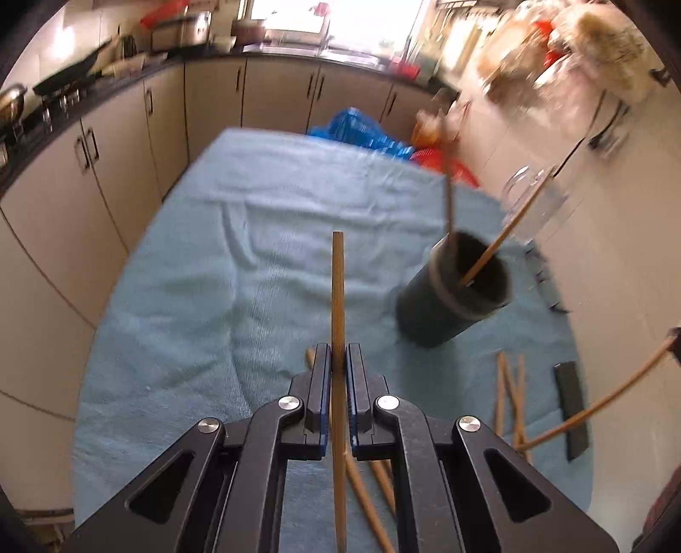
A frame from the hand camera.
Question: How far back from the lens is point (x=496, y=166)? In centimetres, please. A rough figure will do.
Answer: 78

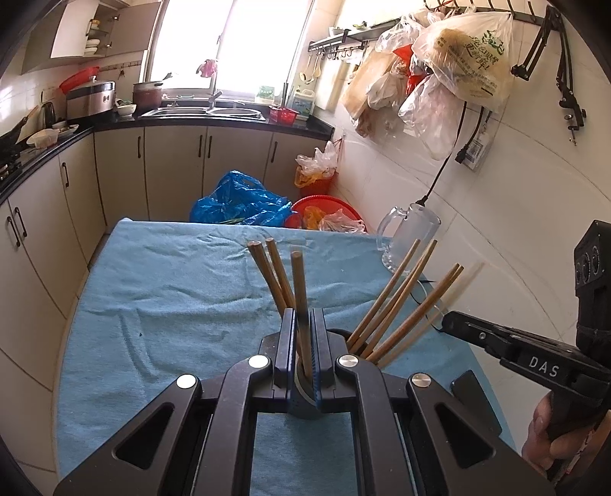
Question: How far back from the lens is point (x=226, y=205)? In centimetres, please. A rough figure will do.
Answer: 78

